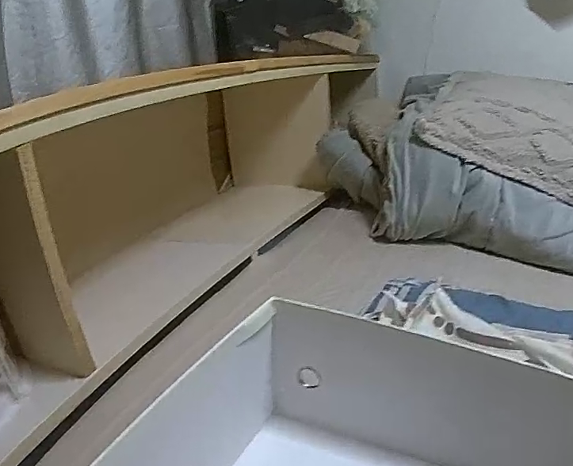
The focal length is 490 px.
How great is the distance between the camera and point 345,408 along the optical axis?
0.366 m

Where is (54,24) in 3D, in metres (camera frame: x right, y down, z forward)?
(-0.385, -0.368, 0.698)

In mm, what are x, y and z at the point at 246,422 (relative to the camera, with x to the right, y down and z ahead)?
(-33, 144, 356)

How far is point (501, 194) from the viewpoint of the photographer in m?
0.741

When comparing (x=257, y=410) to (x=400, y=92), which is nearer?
(x=257, y=410)

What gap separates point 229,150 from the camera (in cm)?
109.1

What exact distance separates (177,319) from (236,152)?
55.7 cm

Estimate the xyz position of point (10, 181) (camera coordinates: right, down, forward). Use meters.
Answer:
(-0.250, -0.061, 0.395)

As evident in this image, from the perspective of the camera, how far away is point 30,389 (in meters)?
0.449

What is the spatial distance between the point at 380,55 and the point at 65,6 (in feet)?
2.574

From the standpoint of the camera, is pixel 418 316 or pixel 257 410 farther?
pixel 418 316

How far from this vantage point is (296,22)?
1.051 metres

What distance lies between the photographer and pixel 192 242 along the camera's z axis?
0.791 meters

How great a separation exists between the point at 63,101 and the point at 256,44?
780 millimetres

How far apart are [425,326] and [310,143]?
0.589m

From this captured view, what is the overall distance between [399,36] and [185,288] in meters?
0.891

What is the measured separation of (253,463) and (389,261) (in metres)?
0.454

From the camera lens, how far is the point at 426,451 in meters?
0.340

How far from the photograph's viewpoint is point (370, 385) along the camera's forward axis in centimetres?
34.9

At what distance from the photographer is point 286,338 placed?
1.213ft

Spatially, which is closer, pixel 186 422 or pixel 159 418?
pixel 159 418

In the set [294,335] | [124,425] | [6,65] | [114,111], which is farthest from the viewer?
[6,65]

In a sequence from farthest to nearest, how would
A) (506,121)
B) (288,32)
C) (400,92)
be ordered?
(400,92) > (288,32) > (506,121)
